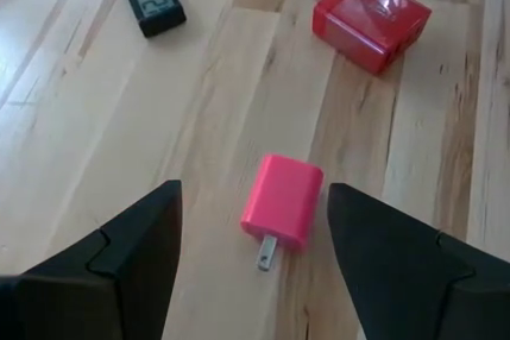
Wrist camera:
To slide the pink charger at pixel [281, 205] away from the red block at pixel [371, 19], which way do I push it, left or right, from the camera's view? left
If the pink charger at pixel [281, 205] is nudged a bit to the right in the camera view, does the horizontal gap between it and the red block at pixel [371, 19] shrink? yes
